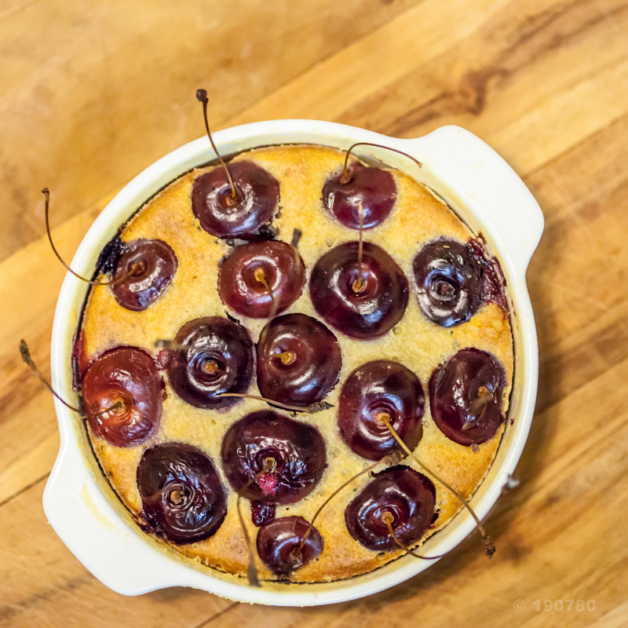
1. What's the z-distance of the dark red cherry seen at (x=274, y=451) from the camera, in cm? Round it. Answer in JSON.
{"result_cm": 21}
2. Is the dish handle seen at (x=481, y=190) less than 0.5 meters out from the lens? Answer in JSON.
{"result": true}
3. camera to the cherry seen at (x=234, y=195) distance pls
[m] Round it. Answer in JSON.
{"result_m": 0.21}
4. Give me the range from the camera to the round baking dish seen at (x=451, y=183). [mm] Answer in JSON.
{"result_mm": 220}
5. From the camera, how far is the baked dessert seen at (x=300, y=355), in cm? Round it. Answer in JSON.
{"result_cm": 20}
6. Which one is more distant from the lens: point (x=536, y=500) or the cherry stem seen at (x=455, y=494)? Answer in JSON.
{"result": "point (x=536, y=500)"}
